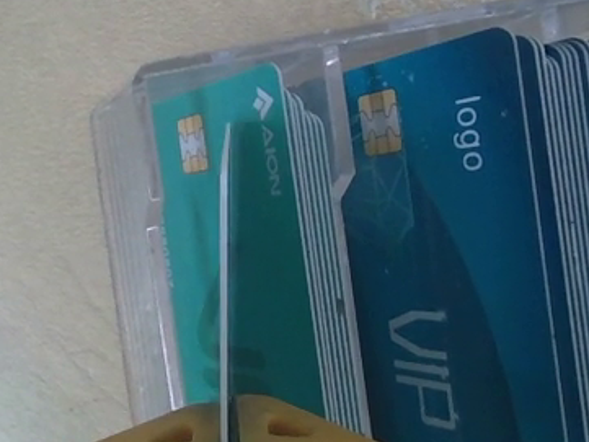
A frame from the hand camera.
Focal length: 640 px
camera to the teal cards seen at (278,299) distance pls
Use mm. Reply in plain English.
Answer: Relative to the camera, the teal cards seen at (278,299) sit at a depth of 112 millimetres.
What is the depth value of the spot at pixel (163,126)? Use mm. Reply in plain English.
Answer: The picture puts the spot at pixel (163,126) at a depth of 125 millimetres.
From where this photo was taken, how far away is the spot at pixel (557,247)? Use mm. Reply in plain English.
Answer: Looking through the camera, the spot at pixel (557,247) is about 97 millimetres away.
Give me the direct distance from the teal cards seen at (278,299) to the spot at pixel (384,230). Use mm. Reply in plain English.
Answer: Straight-line distance, the teal cards seen at (278,299) to the spot at pixel (384,230): 22 millimetres.
